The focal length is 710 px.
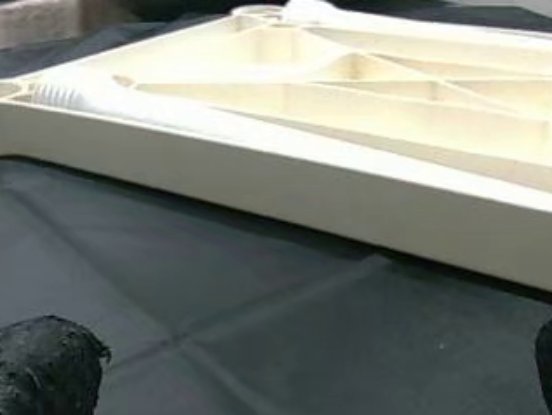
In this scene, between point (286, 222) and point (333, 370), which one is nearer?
point (333, 370)

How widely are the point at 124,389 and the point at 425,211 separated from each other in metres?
0.153

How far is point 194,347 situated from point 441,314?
0.100m

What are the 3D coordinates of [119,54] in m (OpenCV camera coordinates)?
(-0.117, -0.113, 0.543)

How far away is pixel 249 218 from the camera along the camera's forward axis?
0.370 meters

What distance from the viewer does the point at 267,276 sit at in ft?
1.028

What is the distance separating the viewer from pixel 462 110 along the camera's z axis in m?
0.419

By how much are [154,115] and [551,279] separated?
226 millimetres

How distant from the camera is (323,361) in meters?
0.255

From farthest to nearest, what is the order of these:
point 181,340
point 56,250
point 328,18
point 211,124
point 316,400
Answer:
point 328,18 → point 211,124 → point 56,250 → point 181,340 → point 316,400

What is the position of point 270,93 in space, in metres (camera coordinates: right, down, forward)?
(-0.003, -0.073, 0.467)

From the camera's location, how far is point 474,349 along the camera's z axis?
261mm

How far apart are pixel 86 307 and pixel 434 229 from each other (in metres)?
0.154

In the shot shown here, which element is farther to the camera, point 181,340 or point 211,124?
point 211,124

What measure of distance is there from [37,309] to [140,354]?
0.188ft

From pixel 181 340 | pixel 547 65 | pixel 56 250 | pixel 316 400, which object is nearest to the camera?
pixel 316 400

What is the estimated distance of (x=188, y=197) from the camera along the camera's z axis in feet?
1.290

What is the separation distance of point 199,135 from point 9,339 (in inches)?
11.63

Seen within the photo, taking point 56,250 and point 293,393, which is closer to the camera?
point 293,393

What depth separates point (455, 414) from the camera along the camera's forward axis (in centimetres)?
22.8

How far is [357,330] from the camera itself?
273mm

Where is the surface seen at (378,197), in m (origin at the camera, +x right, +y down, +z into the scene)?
(0.047, -0.004, 0.326)

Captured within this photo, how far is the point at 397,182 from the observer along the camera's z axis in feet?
1.045
